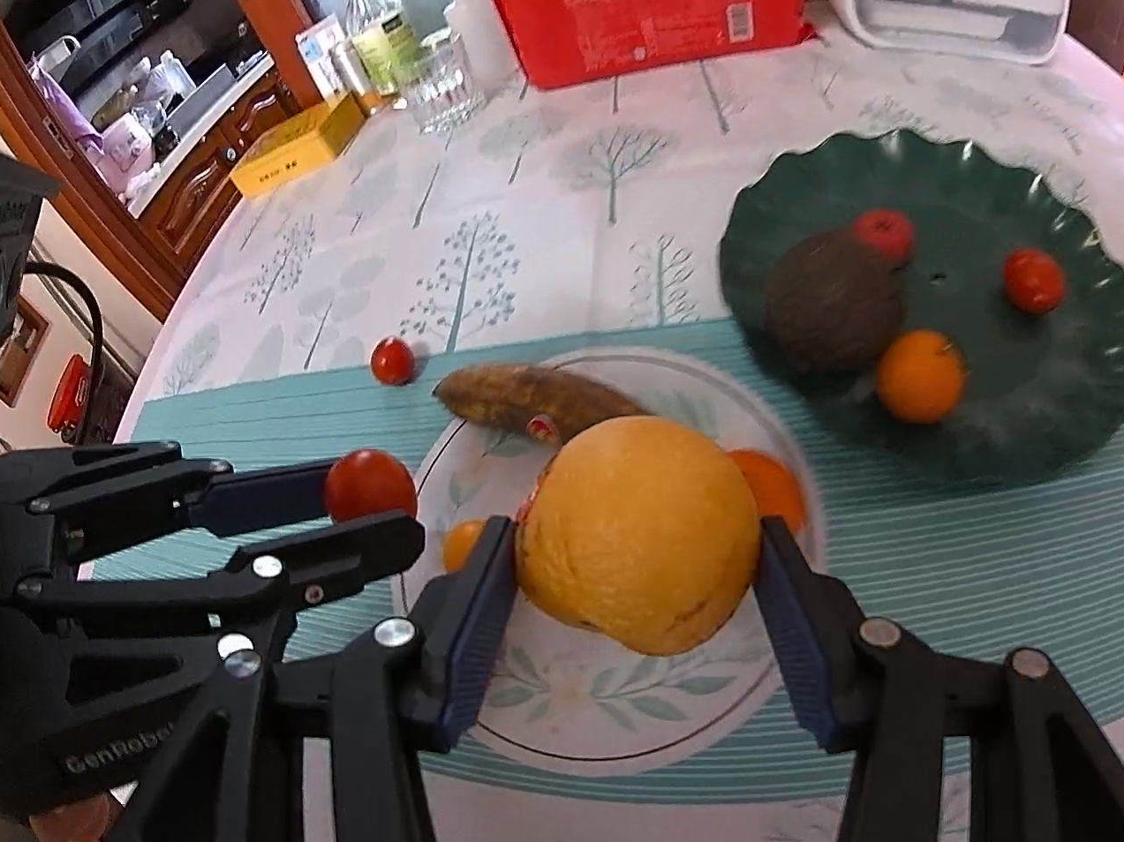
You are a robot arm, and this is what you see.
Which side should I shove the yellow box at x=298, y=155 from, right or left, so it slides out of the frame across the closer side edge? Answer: Right
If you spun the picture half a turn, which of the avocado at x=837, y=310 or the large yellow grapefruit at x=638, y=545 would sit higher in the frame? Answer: The large yellow grapefruit
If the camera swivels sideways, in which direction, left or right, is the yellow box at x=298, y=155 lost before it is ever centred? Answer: Right
